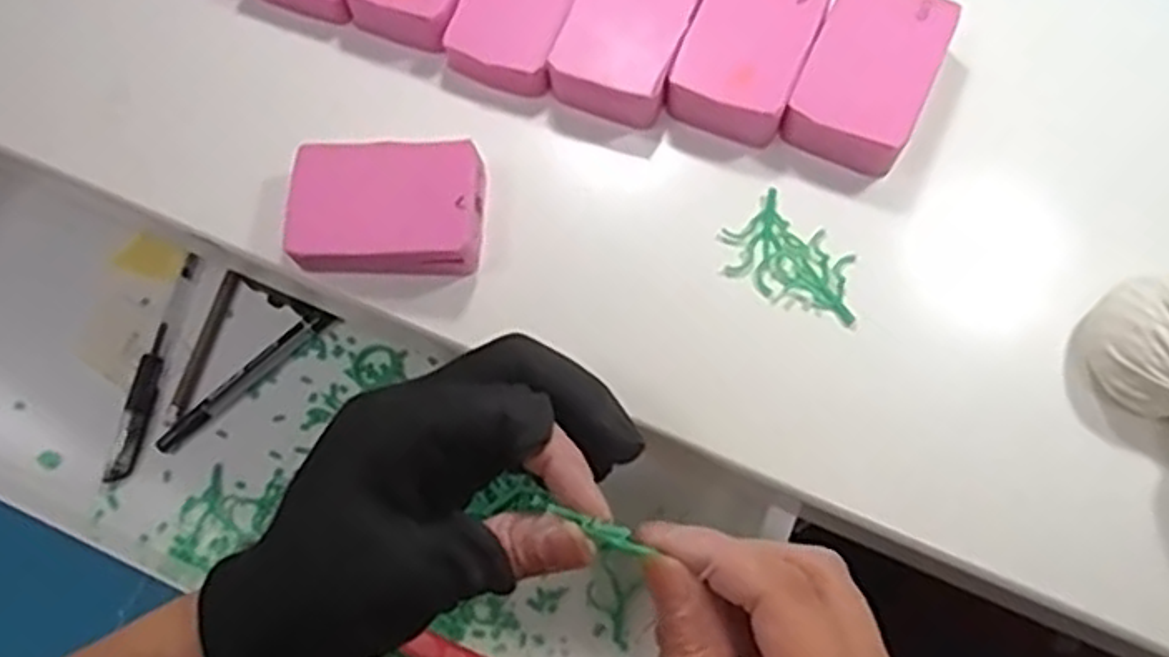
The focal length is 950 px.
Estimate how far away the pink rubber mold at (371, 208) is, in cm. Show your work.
Opposite edges: (284, 208), (484, 208)
Real span ≈ 7.5 cm
Apparent span = 484 - 284 = 200 px
Distance from the camera = focal length · real span / apparent span = 950 · 7.5 / 200 = 35.6 cm
